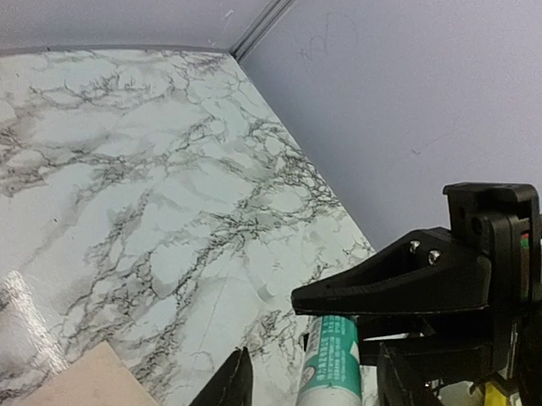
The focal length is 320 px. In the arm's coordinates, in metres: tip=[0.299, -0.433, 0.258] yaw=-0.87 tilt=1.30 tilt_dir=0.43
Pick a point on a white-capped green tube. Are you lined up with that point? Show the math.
White-capped green tube: pixel (330, 386)
Going straight down, the gripper lands at: (315, 365)
Gap right in the image ≈ -0.002 m
Gap up in the image ≈ -0.009 m
Image right, in the arm's axes = (cos(yaw), sin(yaw)) = (cos(-0.87), sin(-0.87)) = (0.645, -0.764)
Image up, in the arm's axes = (-sin(yaw), cos(yaw)) = (0.764, 0.645)
Move = gap right × image right + gap up × image up = -0.002 × (0.645, -0.764) + (-0.009) × (0.764, 0.645) = (-0.008, -0.004) m
Target = tip + move = (0.299, -0.433) + (-0.008, -0.004) = (0.291, -0.437) m
Length of the move = √((-0.008)² + (-0.004)²) = 0.009 m
Lined up (within 0.02 m)? 0.009 < 0.02, so yes
